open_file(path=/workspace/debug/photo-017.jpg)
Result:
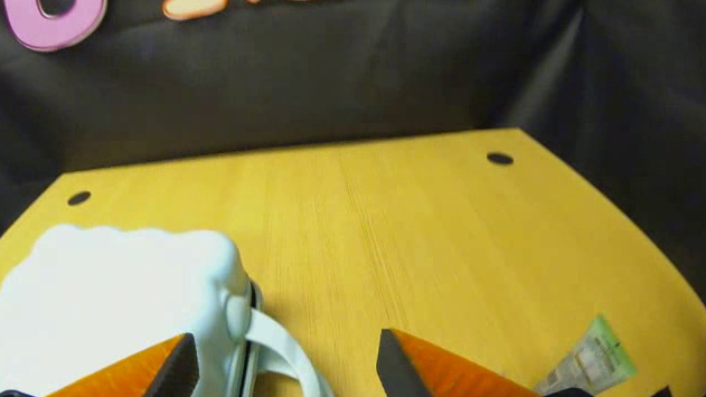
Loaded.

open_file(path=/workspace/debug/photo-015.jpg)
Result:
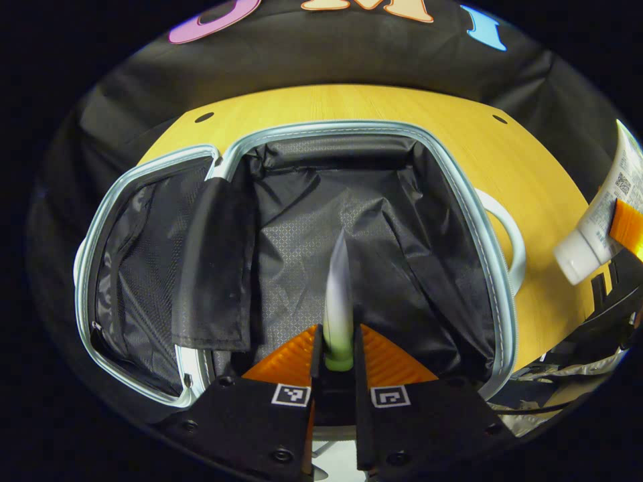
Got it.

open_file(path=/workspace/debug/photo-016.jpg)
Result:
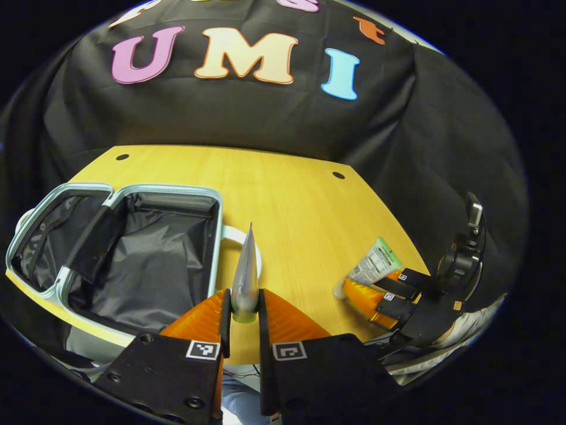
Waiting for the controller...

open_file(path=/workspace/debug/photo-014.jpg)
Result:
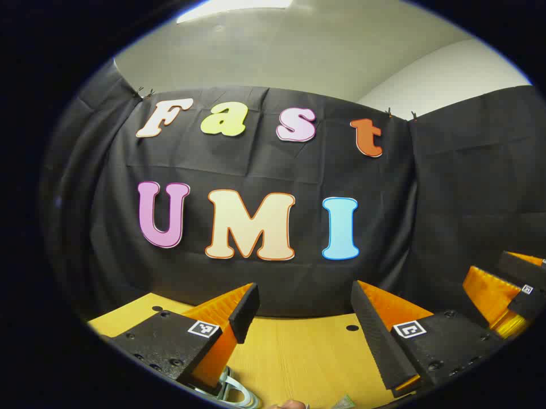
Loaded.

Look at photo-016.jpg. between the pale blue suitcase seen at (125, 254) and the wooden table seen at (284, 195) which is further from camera the wooden table
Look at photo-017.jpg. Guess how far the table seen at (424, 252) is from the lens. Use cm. approx. 47.0 centimetres
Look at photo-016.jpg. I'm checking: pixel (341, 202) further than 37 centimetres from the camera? yes
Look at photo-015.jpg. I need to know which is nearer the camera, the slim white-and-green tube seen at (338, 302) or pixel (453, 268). the slim white-and-green tube seen at (338, 302)
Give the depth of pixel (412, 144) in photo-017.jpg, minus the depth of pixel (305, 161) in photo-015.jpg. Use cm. 47.7 centimetres
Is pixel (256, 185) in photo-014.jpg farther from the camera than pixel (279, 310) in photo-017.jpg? yes
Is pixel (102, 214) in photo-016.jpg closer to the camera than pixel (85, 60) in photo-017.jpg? yes
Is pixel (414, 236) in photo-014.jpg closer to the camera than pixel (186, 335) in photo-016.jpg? no
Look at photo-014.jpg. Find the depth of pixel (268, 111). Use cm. approx. 73.0 centimetres
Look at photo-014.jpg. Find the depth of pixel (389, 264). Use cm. approx. 63.9 centimetres
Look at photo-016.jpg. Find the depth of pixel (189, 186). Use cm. approx. 32.0 centimetres
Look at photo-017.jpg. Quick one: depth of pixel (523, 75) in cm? approx. 63.8 centimetres
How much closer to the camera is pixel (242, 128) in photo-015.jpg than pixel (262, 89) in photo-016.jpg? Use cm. 18.4 centimetres
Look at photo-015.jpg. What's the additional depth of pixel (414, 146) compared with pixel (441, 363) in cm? approx. 6.9 centimetres
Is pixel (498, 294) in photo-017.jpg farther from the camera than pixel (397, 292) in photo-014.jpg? no
